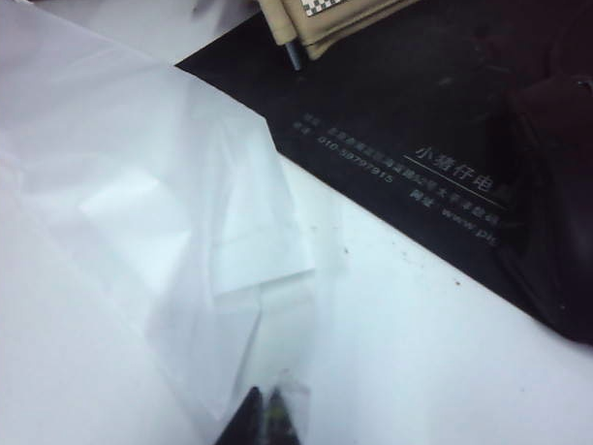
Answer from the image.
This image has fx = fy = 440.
<question>how far away is the flat white fabric bag at x=154, y=231 from the camera in this shot
Answer in mm.</question>
<answer>196</answer>
<question>how far away is the spot at pixel x=216, y=369 from the camera in this shot
Answer in mm.</question>
<answer>156</answer>
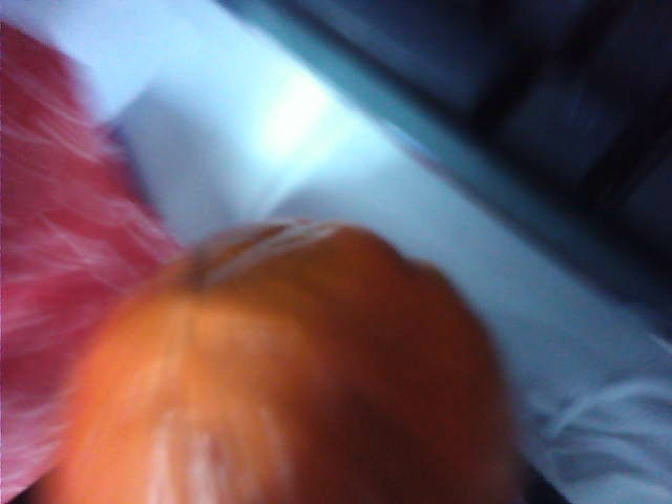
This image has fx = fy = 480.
<question>how far away is the spot at pixel x=643, y=441 from the camera in this shot
Answer in mm.</question>
<answer>103</answer>
<question>how far away is the spot at pixel x=618, y=373 from the camera in this shot
Answer in mm.</question>
<answer>106</answer>
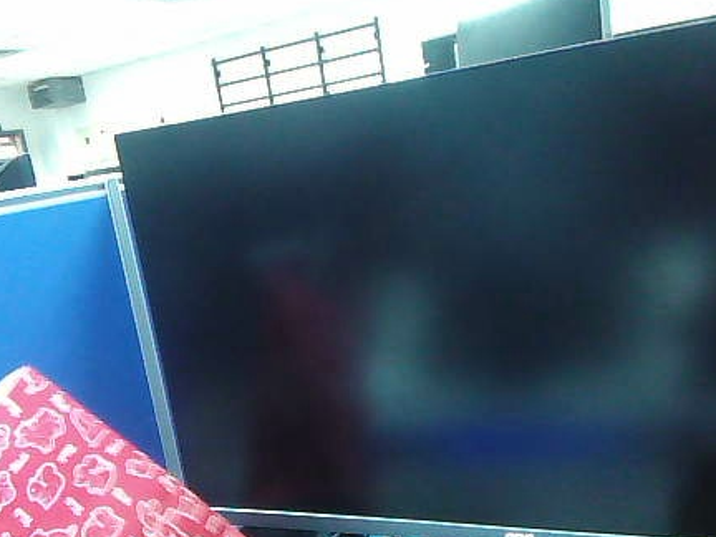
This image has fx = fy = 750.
<question>how far away is the spot at pixel x=405, y=2 from the camera in this shot
Answer in mm.</question>
<answer>6587</answer>
<question>how far away is the spot at pixel x=87, y=324 from the camera in this shot
Answer in mm.</question>
<answer>907</answer>
